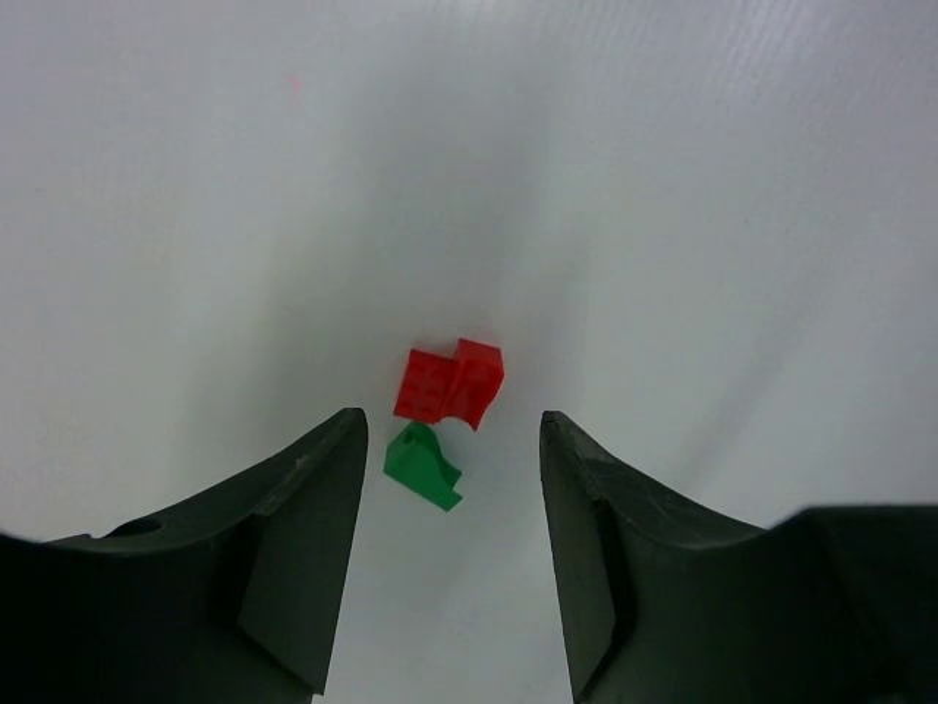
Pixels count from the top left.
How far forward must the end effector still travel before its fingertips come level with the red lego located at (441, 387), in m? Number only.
0.04
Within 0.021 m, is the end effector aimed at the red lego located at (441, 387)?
No
